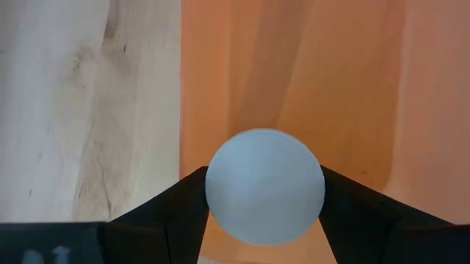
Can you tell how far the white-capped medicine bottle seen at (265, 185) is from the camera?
8.7 centimetres.
